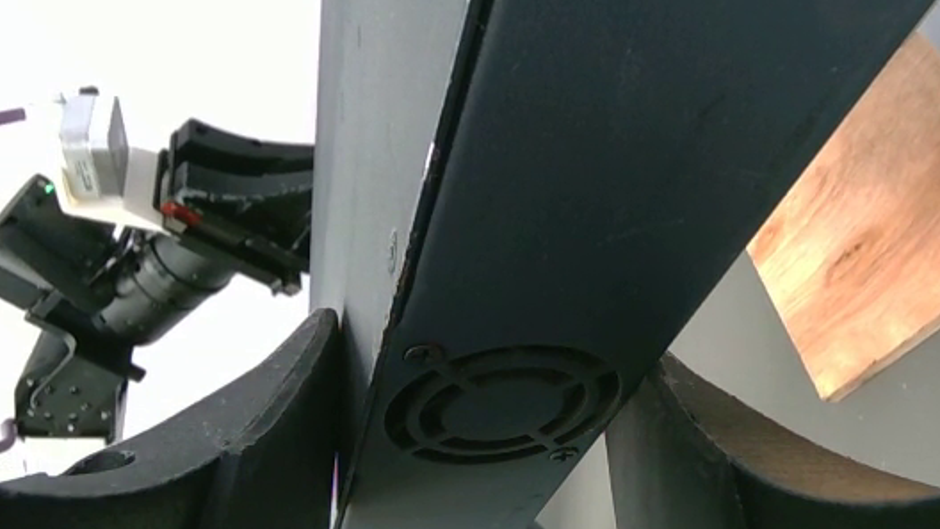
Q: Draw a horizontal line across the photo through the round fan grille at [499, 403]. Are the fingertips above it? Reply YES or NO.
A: YES.
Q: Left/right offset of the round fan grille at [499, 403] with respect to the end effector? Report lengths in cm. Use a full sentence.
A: The TCP must translate sideways to align with the round fan grille at [499, 403], by 0.3cm to the right.
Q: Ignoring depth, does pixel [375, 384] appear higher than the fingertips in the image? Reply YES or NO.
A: NO.
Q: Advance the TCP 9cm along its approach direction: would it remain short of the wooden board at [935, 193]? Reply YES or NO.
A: YES.
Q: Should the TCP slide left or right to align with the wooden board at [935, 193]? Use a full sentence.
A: To line up with the wooden board at [935, 193], the gripper must shift right.
